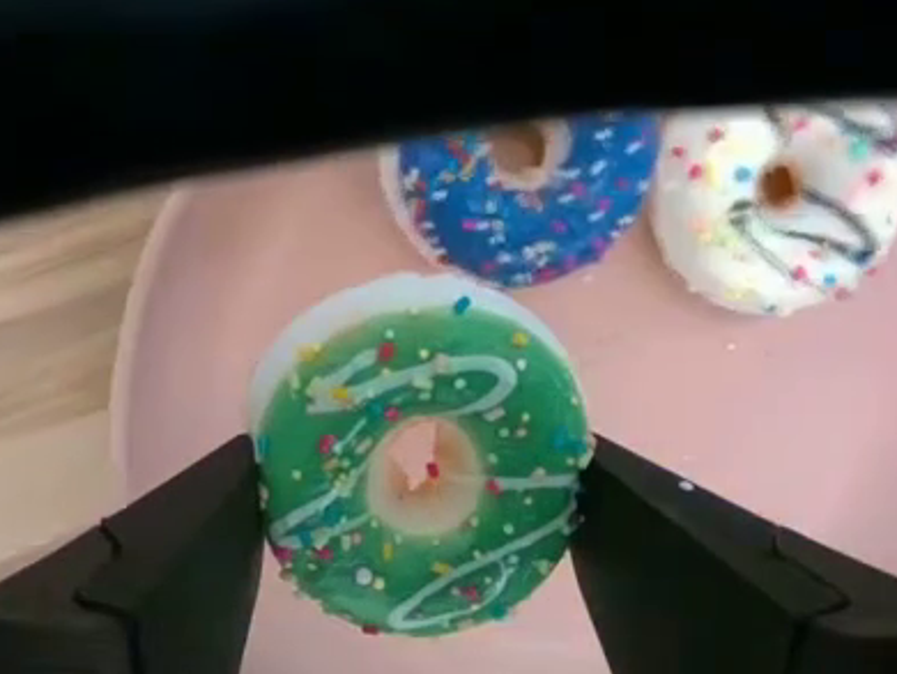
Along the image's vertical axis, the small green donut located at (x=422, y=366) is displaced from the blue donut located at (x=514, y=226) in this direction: down.
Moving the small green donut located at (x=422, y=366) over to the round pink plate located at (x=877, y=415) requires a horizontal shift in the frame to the right.
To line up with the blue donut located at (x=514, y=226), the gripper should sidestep right.
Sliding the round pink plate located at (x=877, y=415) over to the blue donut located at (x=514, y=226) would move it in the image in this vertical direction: up.
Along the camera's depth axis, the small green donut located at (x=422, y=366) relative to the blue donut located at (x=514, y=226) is closer.
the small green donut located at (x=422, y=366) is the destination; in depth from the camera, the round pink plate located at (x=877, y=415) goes closer
